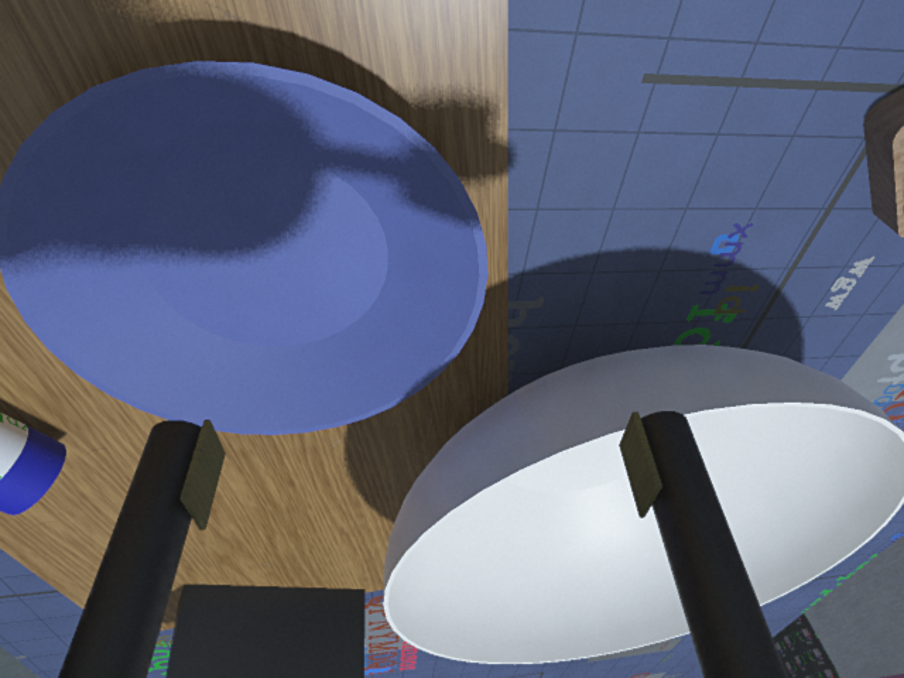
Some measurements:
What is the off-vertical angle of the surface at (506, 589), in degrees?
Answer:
around 37°
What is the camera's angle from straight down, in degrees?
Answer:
around 45°
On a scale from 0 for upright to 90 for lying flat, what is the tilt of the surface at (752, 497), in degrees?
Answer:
around 45°
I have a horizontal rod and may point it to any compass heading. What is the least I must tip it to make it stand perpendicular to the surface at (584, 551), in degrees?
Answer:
around 49°
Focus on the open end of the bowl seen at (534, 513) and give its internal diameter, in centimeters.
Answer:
around 23 cm
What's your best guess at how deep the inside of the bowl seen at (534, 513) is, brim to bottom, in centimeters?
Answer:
around 7 cm
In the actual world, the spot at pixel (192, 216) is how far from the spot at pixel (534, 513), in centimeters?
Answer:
around 26 cm
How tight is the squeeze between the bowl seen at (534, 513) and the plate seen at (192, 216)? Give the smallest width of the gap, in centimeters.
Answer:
around 2 cm
